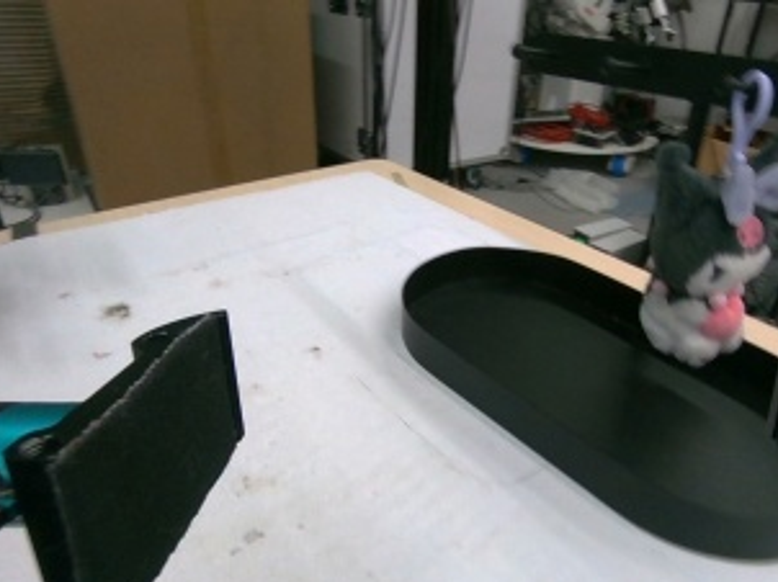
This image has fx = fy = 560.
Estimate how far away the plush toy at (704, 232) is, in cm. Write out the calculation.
Actual size ≈ 14.9 cm
Edge pixels: (659, 349), (765, 78)
Size in the image = √((765 - 659)² + (349 - 78)²) = 291 px
Depth = focal length × actual size / size in the image = 560 × 14.9 / 291 = 28.7 cm
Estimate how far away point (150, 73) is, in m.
1.708
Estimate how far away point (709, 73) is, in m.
0.289
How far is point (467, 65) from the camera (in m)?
2.343
